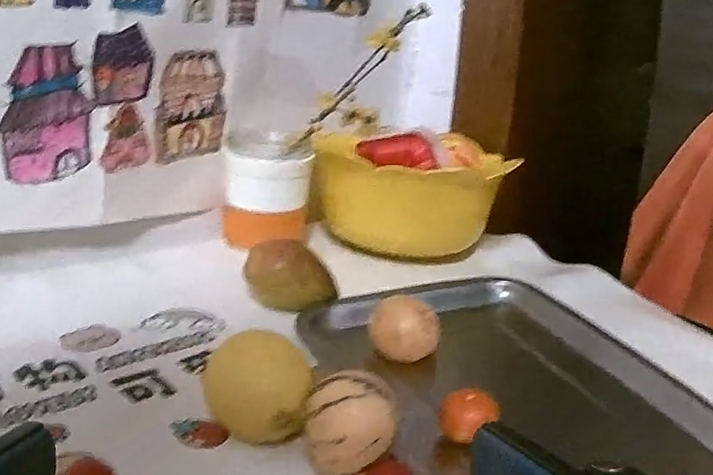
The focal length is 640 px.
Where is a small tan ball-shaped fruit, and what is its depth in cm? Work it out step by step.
Pixel: (404, 331)
Edge pixels: (368, 330), (440, 330)
Apparent span = 440 - 368 = 72 px
Real span ≈ 4.8 cm
Distance = focal length × real span / apparent span = 640 × 4.8 / 72 = 42.7 cm
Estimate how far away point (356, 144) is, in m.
0.612
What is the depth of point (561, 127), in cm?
75.7
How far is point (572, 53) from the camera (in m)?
0.727
